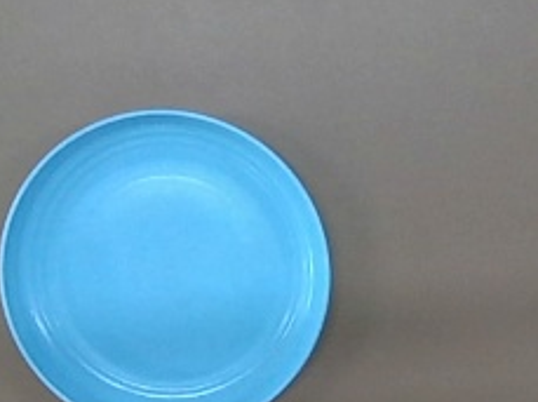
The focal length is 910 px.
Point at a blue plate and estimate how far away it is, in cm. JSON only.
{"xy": [165, 264], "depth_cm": 56.0}
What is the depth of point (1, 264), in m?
0.539
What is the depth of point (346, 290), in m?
0.567
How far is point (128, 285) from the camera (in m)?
0.562
